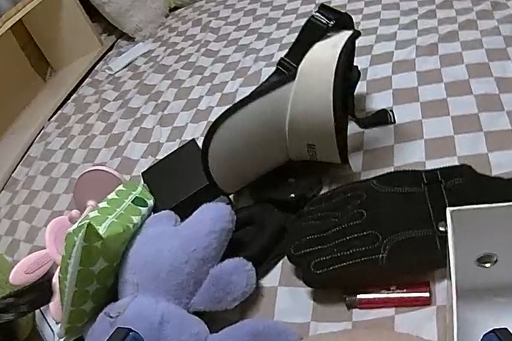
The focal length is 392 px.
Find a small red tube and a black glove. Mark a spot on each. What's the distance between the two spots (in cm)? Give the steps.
Small red tube: pixel (390, 297), depth ≈ 34.3 cm
Black glove: pixel (374, 232), depth ≈ 35.9 cm
Difference across the image ≈ 6.0 cm
Depth difference = 35.9 − 34.3 = 1.6 cm
Distance = √(difference across the image² + depth difference²) = √(6.0² + 1.6²) = 6.2 cm
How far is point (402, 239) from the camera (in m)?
0.35
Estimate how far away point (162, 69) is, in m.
0.79
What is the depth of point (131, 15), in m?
0.91
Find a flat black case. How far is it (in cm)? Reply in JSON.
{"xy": [177, 177], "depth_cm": 48.6}
